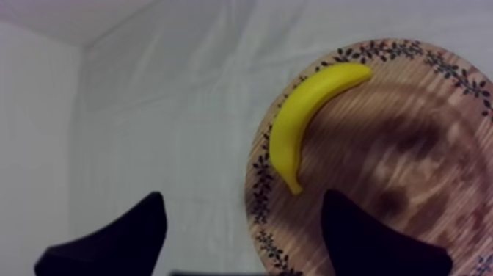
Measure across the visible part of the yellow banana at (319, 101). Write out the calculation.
True span ≈ 12.9 cm
Endpoints: (277, 171), (343, 63)
Apparent span = sqrt((343 - 277)^2 + (171 - 63)^2) = 127 px
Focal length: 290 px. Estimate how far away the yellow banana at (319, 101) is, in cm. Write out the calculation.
Depth = focal length * true span / apparent span = 290 * 12.9 / 127 = 29.5 cm
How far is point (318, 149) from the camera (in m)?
0.302
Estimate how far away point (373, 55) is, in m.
0.274
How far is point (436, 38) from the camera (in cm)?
24.8
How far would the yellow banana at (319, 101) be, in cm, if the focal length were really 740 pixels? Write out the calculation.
Depth = focal length * true span / apparent span = 740 * 12.9 / 127 = 75.2 cm
